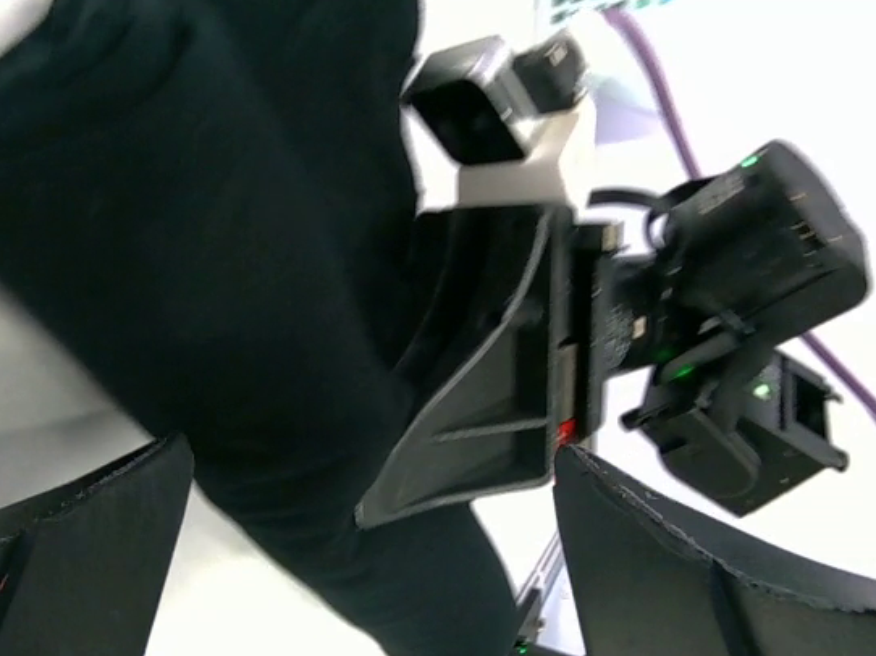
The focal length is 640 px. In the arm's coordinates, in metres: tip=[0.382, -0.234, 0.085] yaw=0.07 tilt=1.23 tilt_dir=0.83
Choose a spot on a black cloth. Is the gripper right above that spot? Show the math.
Black cloth: at (176, 170)
Going straight down, the gripper lands at: (247, 435)
Error right in the picture ≈ -0.024 m
Error up in the picture ≈ 0.063 m
Picture right, in the arm's axes = (cos(yaw), sin(yaw)) = (cos(0.07), sin(0.07)) = (0.998, 0.070)
Picture up, in the arm's axes = (-sin(yaw), cos(yaw)) = (-0.070, 0.998)
Move = error right · picture right + error up · picture up = -0.024 · (0.998, 0.070) + 0.063 · (-0.070, 0.998) = (-0.028, 0.061) m
Target = tip + move = (0.382, -0.234) + (-0.028, 0.061) = (0.354, -0.173) m
Length of the move = √((-0.028)² + 0.061²) = 0.067 m
Lined up (within 0.02 m)? 0.067 ≥ 0.02, so no
